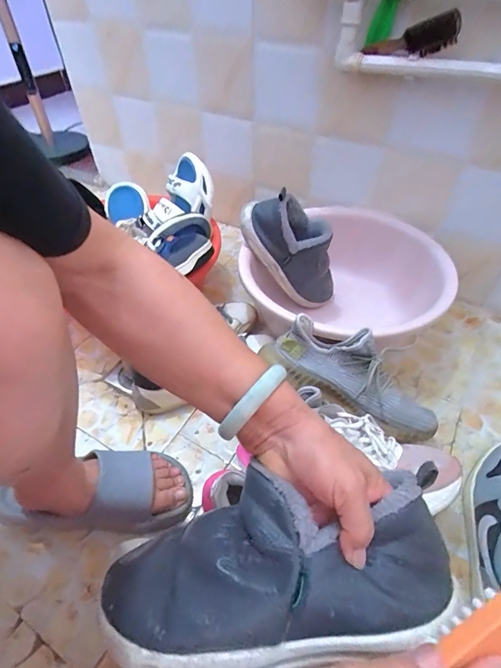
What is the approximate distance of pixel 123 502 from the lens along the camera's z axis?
50.5 centimetres

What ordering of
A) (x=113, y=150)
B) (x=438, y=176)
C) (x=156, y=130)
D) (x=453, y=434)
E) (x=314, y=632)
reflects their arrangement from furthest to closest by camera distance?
1. (x=113, y=150)
2. (x=156, y=130)
3. (x=438, y=176)
4. (x=453, y=434)
5. (x=314, y=632)

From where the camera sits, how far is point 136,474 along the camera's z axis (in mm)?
535

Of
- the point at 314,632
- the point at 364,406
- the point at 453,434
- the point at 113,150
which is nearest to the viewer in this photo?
the point at 314,632

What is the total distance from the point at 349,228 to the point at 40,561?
2.618 ft

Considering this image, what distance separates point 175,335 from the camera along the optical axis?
29.7cm

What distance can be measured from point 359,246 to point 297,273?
18.4 cm

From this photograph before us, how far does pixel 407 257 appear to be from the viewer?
77.5cm

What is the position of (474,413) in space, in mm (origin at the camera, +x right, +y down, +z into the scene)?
(384, 136, 650)

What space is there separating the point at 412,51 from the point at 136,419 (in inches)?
27.96

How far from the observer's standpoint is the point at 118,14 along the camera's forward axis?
75.2 cm

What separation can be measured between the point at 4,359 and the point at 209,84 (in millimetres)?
790

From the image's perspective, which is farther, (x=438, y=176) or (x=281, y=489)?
(x=438, y=176)

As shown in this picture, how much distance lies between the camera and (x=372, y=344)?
553 millimetres

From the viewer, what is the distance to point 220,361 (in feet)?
0.969

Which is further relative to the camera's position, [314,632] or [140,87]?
[140,87]

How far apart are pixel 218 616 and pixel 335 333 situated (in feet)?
1.315

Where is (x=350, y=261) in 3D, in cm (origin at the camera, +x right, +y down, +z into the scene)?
(22.8, -16.4, 85.8)

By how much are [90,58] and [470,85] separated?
0.802m

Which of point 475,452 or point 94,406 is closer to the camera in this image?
point 475,452

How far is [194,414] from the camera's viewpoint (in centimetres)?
64.3

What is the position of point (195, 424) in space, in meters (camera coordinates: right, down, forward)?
(-0.092, 0.151, 0.638)

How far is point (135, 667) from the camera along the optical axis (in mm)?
258
